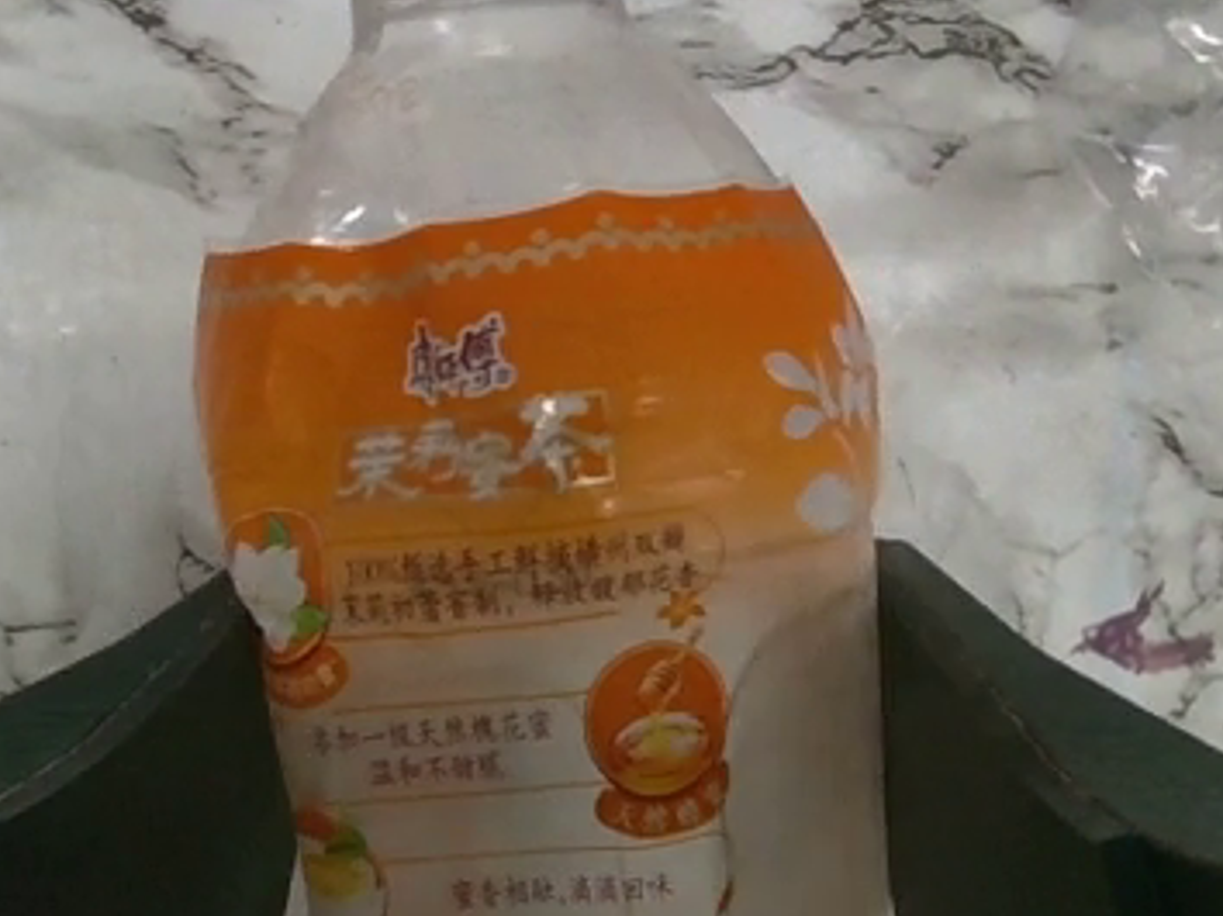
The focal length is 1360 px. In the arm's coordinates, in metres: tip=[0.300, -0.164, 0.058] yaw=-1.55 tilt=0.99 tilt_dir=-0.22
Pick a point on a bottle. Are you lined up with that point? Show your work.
Bottle: at (540, 364)
Where the gripper would land, going straight down: (592, 572)
Error right in the picture ≈ -0.018 m
Error up in the picture ≈ 0.018 m
Picture right, in the arm's axes = (cos(yaw), sin(yaw)) = (cos(-1.55), sin(-1.55)) = (0.021, -1.000)
Picture up, in the arm's axes = (-sin(yaw), cos(yaw)) = (1.000, 0.021)
Move = error right · picture right + error up · picture up = -0.018 · (0.021, -1.000) + 0.018 · (1.000, 0.021) = (0.018, 0.018) m
New position = tip + move = (0.300, -0.164) + (0.018, 0.018) = (0.318, -0.146) m
Length of the move = √(0.018² + 0.018²) = 0.025 m
Lined up (within 0.02 m)? 0.025 ≥ 0.02, so no
